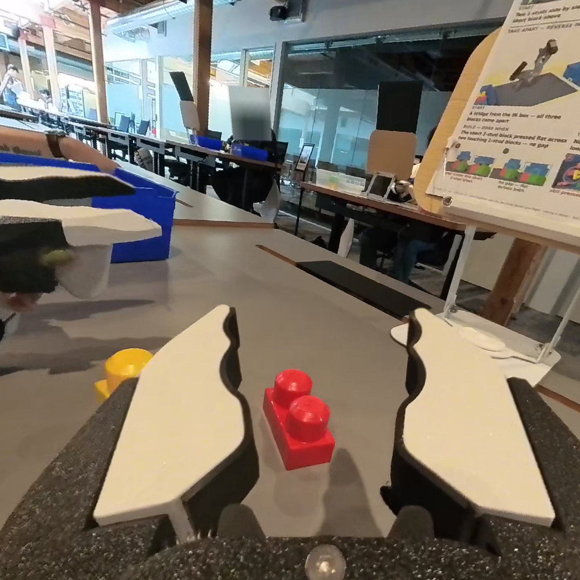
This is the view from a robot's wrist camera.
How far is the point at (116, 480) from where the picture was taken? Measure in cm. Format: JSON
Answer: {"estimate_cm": 6.3}
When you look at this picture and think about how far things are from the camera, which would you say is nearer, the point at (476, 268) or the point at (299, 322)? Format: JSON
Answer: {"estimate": "point at (299, 322)"}
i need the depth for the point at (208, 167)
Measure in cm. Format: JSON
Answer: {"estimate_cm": 425.9}
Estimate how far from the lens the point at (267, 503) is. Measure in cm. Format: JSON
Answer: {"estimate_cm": 18.0}
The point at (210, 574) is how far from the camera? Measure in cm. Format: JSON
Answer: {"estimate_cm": 4.4}
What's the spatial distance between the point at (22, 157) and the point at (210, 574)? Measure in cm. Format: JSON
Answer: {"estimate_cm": 75.2}
